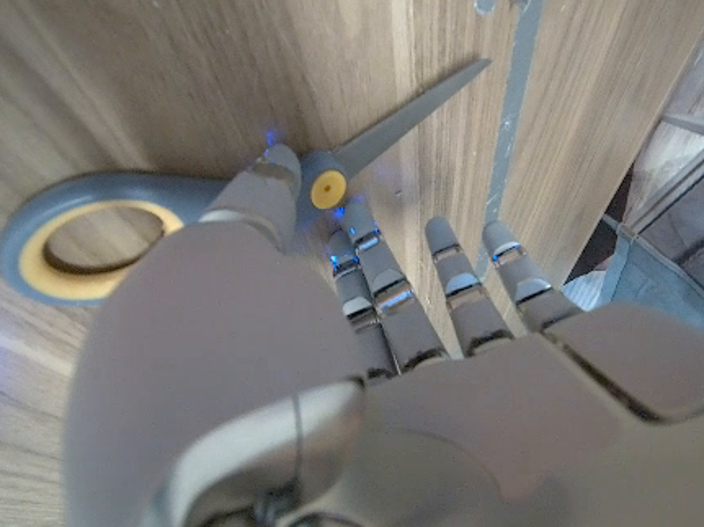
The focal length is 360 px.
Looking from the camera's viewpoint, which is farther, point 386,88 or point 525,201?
point 525,201

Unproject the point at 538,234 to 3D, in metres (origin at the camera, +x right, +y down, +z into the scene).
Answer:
(0.203, -0.029, 0.388)

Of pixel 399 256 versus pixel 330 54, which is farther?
pixel 399 256

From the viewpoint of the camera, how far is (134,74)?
0.347 ft

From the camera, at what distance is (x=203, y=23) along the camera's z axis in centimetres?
10.8

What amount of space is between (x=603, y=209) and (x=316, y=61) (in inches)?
19.77

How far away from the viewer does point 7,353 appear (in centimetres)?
13.3

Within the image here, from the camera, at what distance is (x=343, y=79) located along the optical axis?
0.14 meters

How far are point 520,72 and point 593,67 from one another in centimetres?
8.7

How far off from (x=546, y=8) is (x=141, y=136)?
198 mm

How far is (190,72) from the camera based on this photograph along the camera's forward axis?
113 millimetres

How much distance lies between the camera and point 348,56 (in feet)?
0.46

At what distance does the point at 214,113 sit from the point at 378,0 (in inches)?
2.74

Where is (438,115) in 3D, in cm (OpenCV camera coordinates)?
(4.5, -7.0, 18.7)

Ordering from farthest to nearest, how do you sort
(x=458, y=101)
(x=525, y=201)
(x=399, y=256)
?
1. (x=525, y=201)
2. (x=399, y=256)
3. (x=458, y=101)

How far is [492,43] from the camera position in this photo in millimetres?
177

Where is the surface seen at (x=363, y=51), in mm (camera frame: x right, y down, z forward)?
(5, -75, 141)

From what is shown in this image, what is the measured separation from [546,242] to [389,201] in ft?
0.99

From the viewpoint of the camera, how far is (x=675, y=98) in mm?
374

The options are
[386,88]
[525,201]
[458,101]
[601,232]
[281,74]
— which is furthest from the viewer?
[601,232]

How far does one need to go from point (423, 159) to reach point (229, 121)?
0.11 m

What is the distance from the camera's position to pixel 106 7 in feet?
0.31

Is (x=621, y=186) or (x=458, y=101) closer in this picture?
(x=458, y=101)
